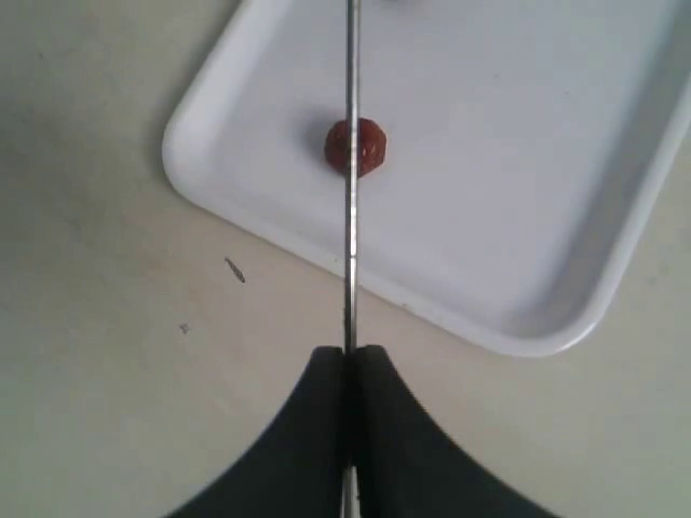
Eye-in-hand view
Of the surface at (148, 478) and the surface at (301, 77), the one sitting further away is the surface at (301, 77).
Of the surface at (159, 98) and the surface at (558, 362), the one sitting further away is the surface at (159, 98).
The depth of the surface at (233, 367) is twenty-two centimetres.
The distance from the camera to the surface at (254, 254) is twenty-three centimetres.
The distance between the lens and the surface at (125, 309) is twenty-three centimetres.
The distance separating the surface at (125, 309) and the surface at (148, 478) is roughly seven centimetres.
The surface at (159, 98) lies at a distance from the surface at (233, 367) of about thirteen centimetres.
